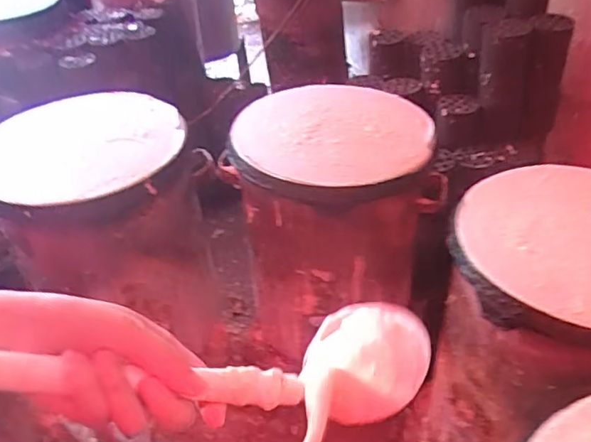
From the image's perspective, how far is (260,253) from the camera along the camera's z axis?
107.4cm

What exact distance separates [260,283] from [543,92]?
0.766 m

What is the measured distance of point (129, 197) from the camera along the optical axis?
95.3cm

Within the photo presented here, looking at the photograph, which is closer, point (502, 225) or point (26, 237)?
point (502, 225)

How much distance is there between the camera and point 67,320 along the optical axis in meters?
0.328

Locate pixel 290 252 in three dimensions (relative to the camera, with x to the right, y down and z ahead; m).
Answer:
(-0.009, 0.059, 1.022)

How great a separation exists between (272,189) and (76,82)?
2.797 feet

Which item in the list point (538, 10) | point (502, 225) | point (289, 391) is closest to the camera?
point (289, 391)

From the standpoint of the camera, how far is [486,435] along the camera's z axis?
887mm

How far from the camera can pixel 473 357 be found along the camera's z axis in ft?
2.760

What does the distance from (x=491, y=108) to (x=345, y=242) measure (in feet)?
1.892

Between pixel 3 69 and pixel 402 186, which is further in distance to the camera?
pixel 3 69

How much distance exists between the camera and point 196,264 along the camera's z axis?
1.144 metres

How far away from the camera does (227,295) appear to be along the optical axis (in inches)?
70.83

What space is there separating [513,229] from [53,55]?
136.4cm

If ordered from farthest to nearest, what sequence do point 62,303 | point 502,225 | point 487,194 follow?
point 487,194 → point 502,225 → point 62,303

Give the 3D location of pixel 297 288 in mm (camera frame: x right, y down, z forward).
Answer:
(5, 131, 1054)

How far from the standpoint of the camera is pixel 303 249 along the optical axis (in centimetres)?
100.4

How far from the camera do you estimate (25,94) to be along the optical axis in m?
1.446

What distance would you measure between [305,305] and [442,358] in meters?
0.278

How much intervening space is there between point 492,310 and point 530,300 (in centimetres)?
5.2

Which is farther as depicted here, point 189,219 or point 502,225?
point 189,219

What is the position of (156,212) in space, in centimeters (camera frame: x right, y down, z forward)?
(-25.0, -1.5, 100.2)
